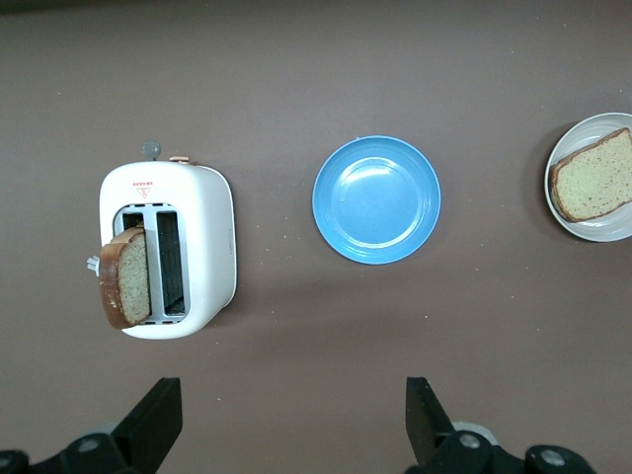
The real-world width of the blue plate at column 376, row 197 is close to 20 cm.
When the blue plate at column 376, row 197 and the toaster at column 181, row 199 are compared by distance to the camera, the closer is the toaster.
